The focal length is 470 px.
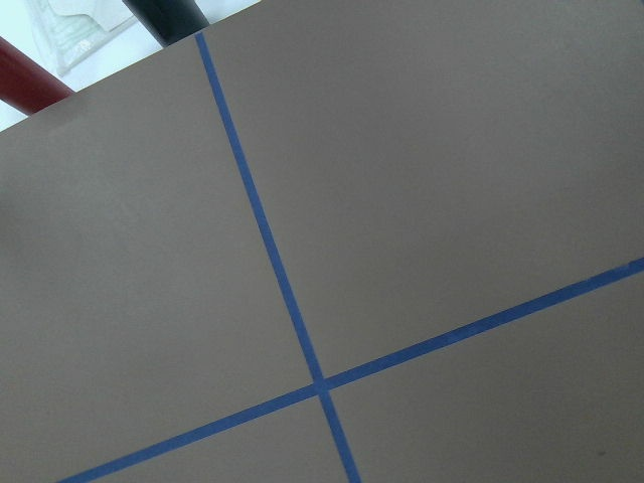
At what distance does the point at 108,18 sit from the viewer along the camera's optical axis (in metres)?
0.679

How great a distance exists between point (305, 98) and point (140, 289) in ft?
0.821

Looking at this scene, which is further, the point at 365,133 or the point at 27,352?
the point at 27,352

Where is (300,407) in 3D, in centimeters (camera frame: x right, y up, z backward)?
(-1.9, -14.0, -40.2)

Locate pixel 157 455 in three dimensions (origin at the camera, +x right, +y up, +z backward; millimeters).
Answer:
(-148, -190, -420)

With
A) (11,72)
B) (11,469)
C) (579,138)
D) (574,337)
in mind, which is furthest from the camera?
(11,72)

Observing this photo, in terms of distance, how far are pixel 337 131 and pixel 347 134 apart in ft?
0.035

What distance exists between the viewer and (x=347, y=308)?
412 millimetres

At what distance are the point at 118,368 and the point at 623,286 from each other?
448 mm

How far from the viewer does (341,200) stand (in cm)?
43.5

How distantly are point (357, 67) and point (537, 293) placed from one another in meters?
0.268

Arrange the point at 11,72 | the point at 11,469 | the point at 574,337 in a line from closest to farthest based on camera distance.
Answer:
the point at 574,337 → the point at 11,469 → the point at 11,72

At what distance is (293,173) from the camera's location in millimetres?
453

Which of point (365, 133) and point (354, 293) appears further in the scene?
point (365, 133)

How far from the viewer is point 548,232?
0.388m

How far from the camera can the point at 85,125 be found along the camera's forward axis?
0.523m

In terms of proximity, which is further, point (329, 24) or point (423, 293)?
point (329, 24)

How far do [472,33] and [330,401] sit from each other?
36.3cm

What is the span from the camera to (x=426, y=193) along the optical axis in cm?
41.9

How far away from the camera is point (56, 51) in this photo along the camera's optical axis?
2.276 ft

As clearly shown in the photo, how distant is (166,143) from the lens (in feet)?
1.618

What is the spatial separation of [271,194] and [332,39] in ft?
0.565

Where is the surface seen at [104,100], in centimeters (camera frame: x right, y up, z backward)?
(-24.5, 16.2, -52.5)
